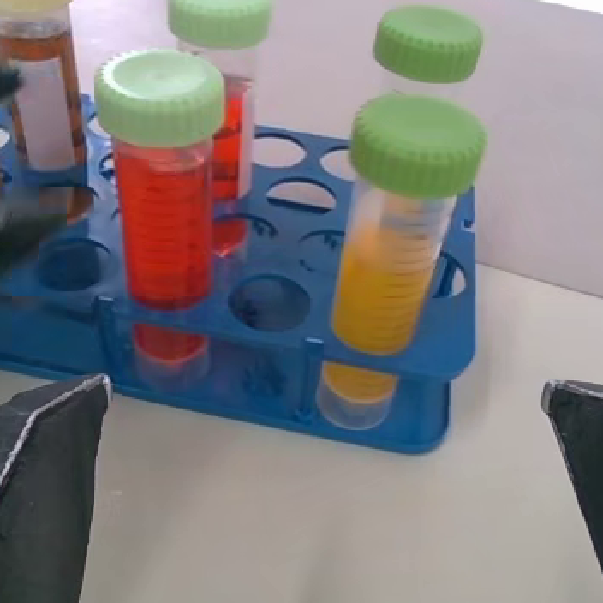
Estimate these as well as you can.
Could a parallel gripper set to 0.07 meters close around the green cap at [158, 96]?
yep

How far from the camera would you say the green cap at [158, 96] is? Report lengths in m. Number only.
0.176

